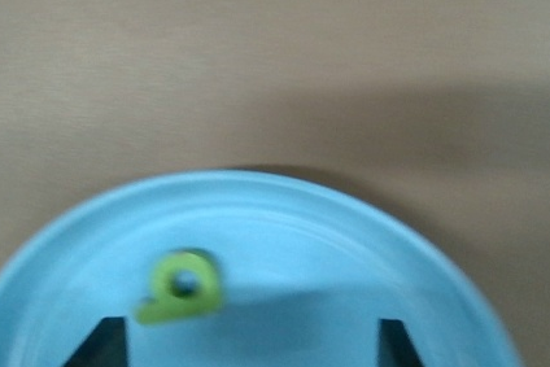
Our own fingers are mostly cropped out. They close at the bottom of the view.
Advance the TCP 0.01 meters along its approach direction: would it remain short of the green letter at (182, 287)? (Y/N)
Y
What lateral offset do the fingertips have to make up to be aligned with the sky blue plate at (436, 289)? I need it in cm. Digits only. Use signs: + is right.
6.1
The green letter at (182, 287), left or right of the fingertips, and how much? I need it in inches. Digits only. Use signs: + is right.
-1.1
